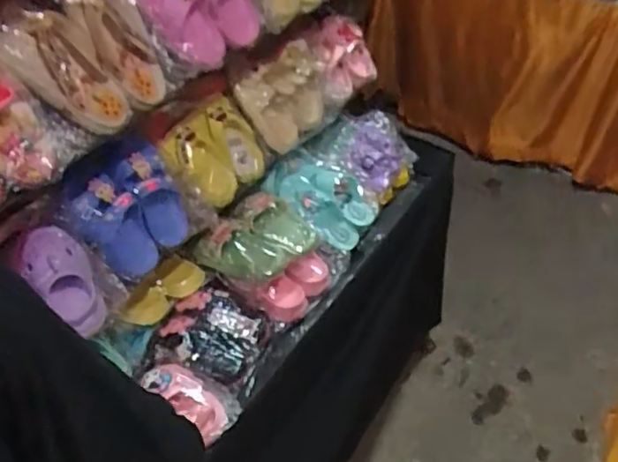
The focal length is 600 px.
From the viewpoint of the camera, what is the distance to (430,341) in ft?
5.951

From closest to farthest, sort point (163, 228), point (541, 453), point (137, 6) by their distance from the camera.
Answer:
point (137, 6), point (163, 228), point (541, 453)

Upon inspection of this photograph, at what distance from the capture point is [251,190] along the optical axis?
1.073 meters

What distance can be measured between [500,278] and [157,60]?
1680 millimetres

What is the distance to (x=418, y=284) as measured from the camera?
1713 mm

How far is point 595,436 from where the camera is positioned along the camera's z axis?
1.580m

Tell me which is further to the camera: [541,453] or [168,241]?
[541,453]

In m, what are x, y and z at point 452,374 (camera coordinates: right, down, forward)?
(0.429, 0.429, 1.800)

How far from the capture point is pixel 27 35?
0.694 metres

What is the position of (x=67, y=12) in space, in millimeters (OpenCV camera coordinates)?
(-289, -261, 719)

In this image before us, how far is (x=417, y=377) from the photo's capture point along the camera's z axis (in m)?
1.804

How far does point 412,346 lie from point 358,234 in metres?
0.814

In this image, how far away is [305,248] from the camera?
1.050 meters

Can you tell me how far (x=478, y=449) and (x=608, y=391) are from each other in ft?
1.390

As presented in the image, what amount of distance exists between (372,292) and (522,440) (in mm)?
569

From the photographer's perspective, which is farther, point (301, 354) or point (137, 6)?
point (301, 354)

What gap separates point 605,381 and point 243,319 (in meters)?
1.239

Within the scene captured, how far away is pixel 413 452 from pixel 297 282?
762mm

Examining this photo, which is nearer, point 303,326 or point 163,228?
point 163,228

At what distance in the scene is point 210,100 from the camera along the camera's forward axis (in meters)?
1.042

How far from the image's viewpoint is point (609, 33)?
1990 millimetres

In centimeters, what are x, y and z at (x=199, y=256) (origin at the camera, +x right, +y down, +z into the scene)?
(-18.8, 4.3, 102.8)

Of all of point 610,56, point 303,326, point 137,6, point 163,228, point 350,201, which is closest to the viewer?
point 137,6
